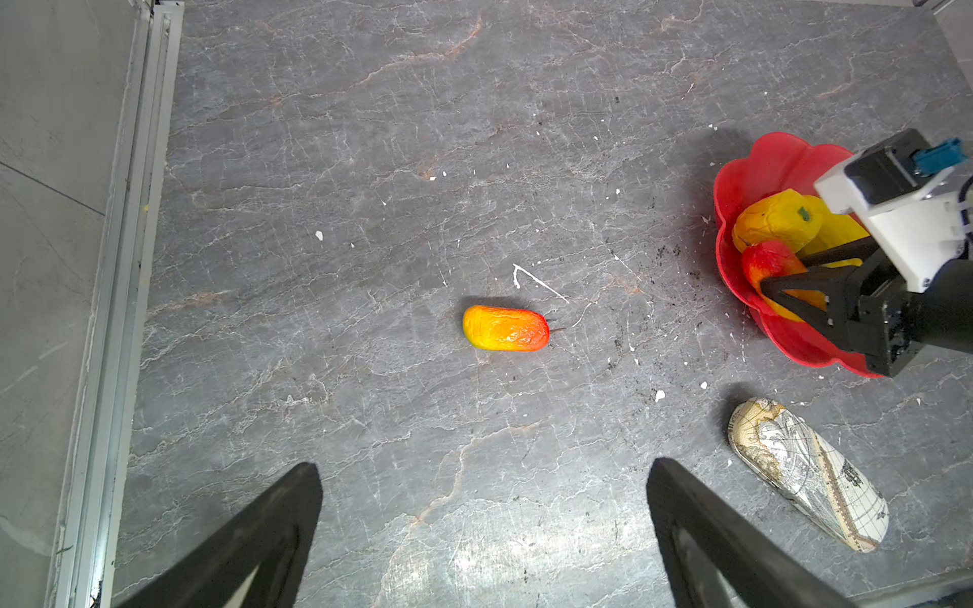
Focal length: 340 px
Which way is the bumpy yellow fruit at <774, 221> from the gripper, left or right?
Answer:
right
What depth would a depth sensor at the camera report for the bumpy yellow fruit at <774, 221>, in millimetres? Leave out the unit.
Answer:
336
Given the gripper's current pointing direction, how far ahead of the fingertips is the beige patterned case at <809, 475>, in millimetres? Leave out the unit.
Answer:
146
Would the red-yellow fruit at <766, 259> remain out ahead of the end effector after it moves 100 millimeters forward?
Answer:
yep
